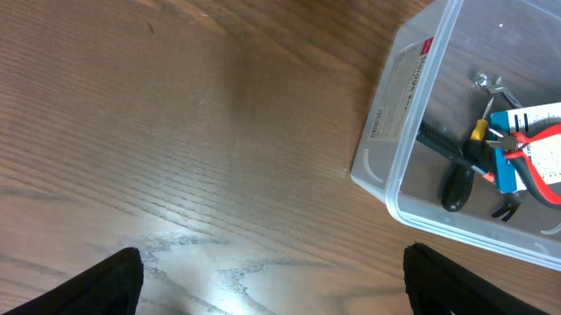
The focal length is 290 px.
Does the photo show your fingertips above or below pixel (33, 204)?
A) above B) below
B)
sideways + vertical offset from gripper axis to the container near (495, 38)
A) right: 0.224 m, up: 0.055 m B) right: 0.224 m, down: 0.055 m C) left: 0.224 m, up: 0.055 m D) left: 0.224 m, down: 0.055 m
A)
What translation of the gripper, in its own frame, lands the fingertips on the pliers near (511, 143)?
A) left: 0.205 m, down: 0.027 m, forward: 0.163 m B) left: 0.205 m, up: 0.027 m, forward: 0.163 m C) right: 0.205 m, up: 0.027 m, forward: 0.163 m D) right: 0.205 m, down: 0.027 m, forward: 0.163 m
D)
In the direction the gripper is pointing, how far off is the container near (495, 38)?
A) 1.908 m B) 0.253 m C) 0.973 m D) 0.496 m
B)
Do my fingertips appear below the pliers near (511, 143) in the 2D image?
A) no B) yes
B)
